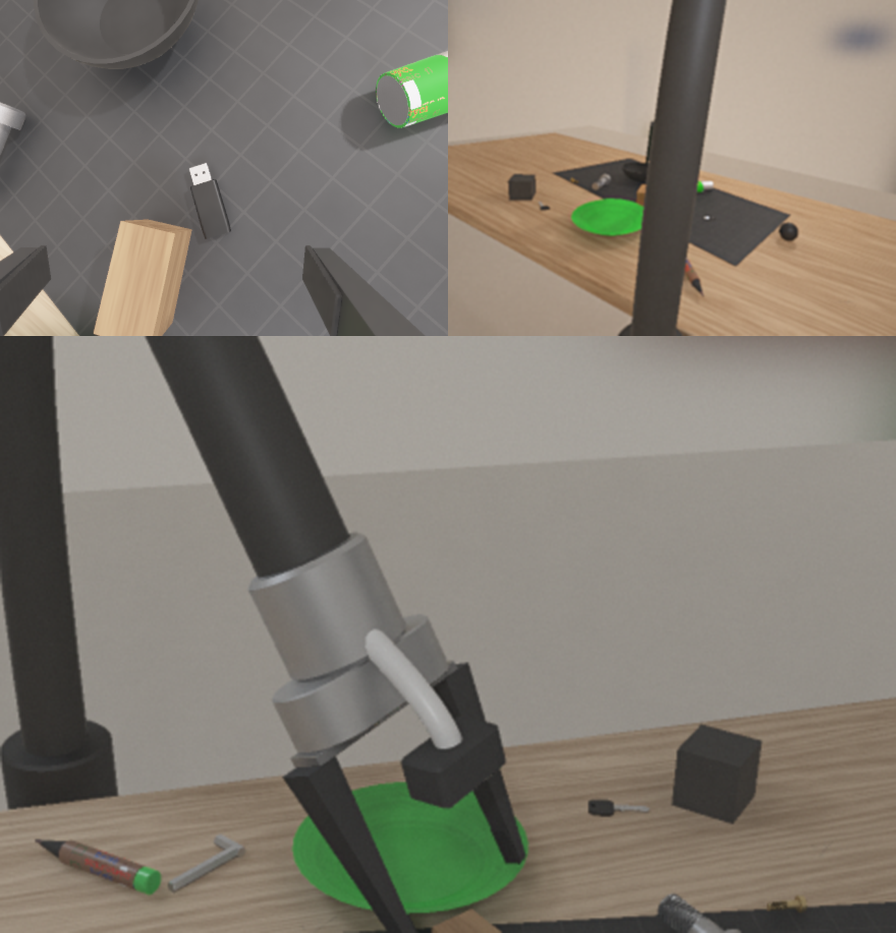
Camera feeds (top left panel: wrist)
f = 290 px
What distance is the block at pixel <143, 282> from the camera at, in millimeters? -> The depth is 151mm.
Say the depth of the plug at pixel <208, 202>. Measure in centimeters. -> 18cm from the camera.
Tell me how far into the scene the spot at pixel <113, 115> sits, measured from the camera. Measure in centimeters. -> Close to 21cm.
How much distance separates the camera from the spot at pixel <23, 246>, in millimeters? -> 204mm, roughly.
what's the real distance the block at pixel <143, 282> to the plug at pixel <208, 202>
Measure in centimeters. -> Just about 6cm.
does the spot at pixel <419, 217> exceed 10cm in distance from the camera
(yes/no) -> Yes
